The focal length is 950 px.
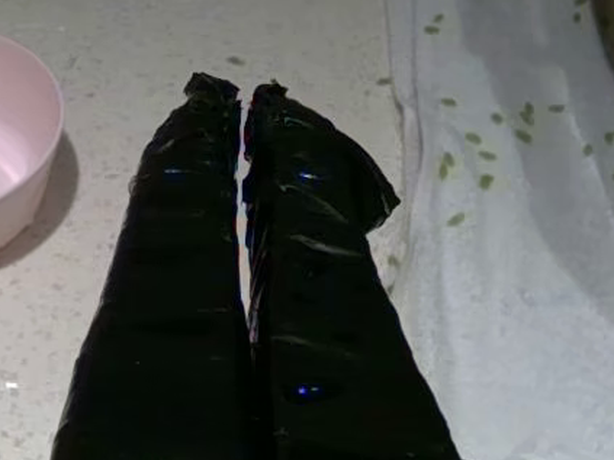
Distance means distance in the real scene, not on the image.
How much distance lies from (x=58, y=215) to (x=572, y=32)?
0.29 m

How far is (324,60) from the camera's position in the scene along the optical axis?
503 mm

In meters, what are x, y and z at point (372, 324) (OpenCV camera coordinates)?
(0.006, 0.009, 0.095)

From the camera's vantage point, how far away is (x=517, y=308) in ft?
1.33

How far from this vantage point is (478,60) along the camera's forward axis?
1.670 feet

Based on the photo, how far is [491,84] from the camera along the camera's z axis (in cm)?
49.7

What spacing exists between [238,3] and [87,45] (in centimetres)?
9.1

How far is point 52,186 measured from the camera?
0.41 m

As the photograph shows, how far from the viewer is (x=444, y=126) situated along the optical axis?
472 mm

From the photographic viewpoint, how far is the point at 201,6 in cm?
51.9

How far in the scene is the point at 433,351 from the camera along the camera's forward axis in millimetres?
382

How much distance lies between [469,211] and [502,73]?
3.95 inches

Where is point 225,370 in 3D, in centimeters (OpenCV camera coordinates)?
(-0.8, 1.3, 8.8)

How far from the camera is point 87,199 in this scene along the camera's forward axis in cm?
41.0

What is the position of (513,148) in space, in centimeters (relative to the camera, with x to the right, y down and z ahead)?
(9.3, -3.9, 46.8)

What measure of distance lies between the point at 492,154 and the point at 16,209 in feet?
0.73
